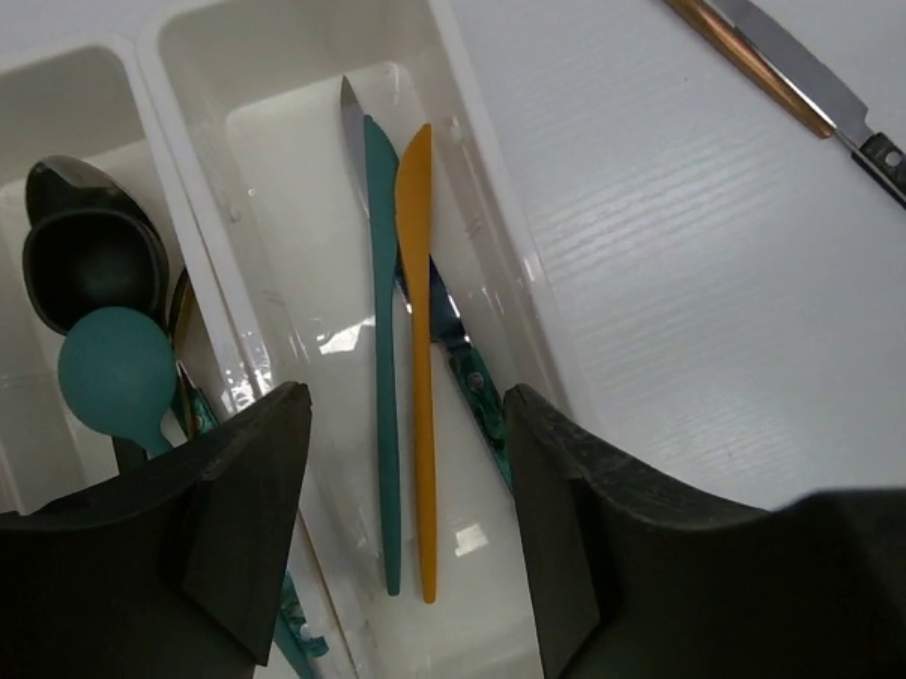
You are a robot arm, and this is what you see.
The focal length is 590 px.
To grasp the teal spoon seen at (116, 359), the jaws have to slide left.
Looking down the gripper's axis, the fingertips are behind the teal spoon seen at (116, 359) by 3.4cm.
